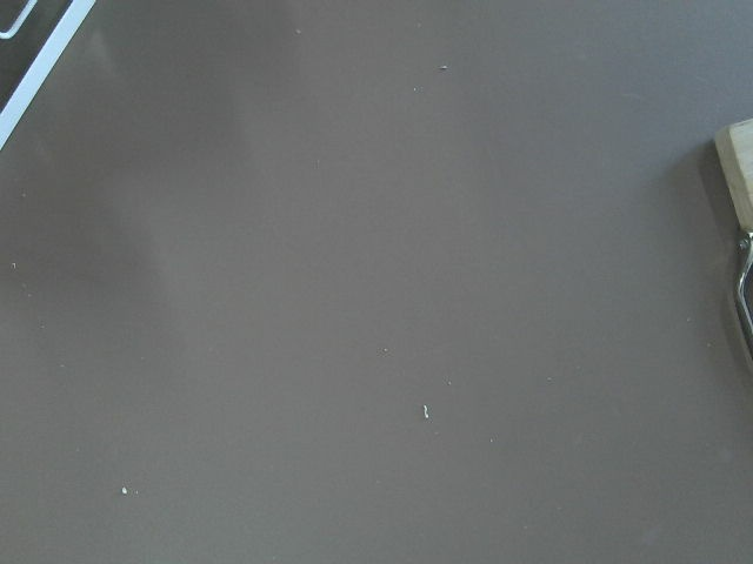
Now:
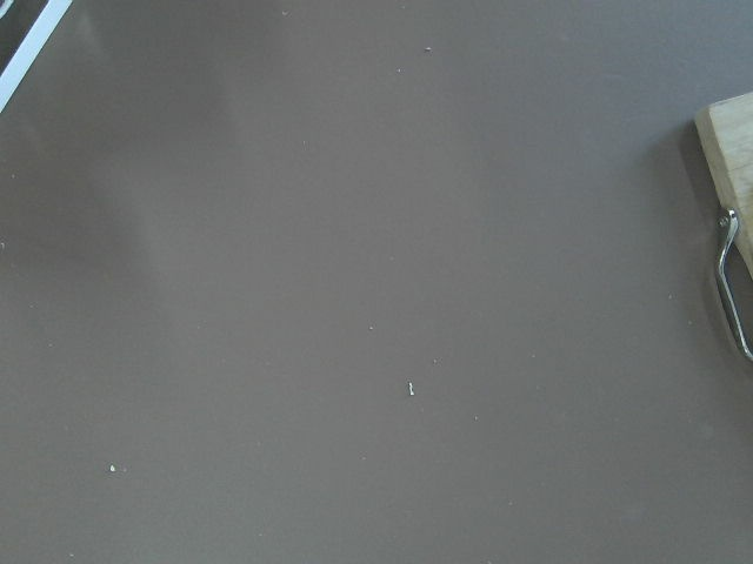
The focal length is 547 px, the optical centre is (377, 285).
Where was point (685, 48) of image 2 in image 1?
[704, 67]
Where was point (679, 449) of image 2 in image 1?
[697, 473]
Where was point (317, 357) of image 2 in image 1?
[330, 379]
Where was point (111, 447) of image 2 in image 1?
[123, 469]
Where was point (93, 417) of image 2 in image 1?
[105, 439]
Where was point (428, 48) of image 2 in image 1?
[444, 67]
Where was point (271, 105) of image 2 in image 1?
[284, 124]
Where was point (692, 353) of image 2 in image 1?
[710, 375]
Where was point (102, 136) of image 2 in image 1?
[114, 156]
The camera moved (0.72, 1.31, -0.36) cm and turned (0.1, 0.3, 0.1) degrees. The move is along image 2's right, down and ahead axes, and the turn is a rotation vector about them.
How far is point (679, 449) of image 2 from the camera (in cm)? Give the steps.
In image 1: (697, 473)
Lens distortion: small
Without the rotation = (697, 473) rotated by (-0.1, -0.3, -0.1) degrees = (694, 473)
Parallax in y = 473 - 449 = 24 px
Pixels from centre = 473 - 285 = 188 px
Depth = (focal length * move down - pixels from centre * move ahead) / parallax = (547 * 1.31 - 188 * (-0.36)) / 24 = (716.57 - (-67.68)) / 24 = 784.25 / 24 = 32.7 cm
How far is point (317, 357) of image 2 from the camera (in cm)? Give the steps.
In image 1: (330, 379)
Lens distortion: small
Without the rotation = (330, 379) rotated by (-0.1, -0.3, -0.1) degrees = (327, 380)
Parallax in y = 380 - 357 = 23 px
Pixels from centre = 380 - 285 = 95 px
Depth = (focal length * move down - pixels from centre * move ahead) / parallax = (547 * 1.31 - 95 * (-0.36)) / 23 = (716.57 - (-34.2)) / 23 = 750.77 / 23 = 32.6 cm
